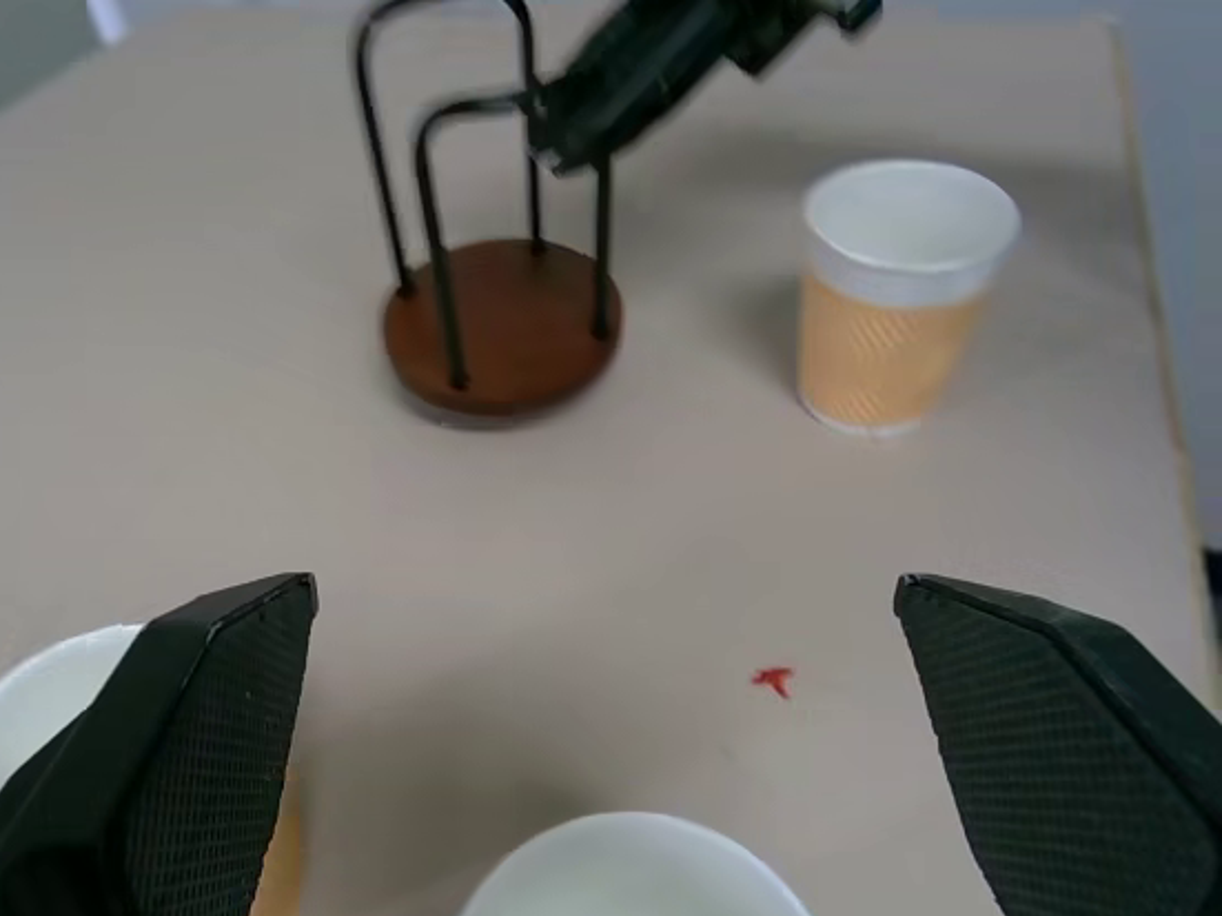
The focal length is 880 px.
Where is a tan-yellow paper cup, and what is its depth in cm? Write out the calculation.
Location: (908, 238)
Opposite edges: (903, 430), (914, 162)
Span in pixels = sqrt((914 - 903)**2 + (430 - 162)**2) = 268 px
Actual span ~ 10.0 cm
Distance from the camera = focal length * actual span / span in pixels = 880 * 10.0 / 268 = 32.8 cm
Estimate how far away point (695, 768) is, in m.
0.27
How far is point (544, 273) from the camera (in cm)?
40.5
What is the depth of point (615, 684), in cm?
28.9
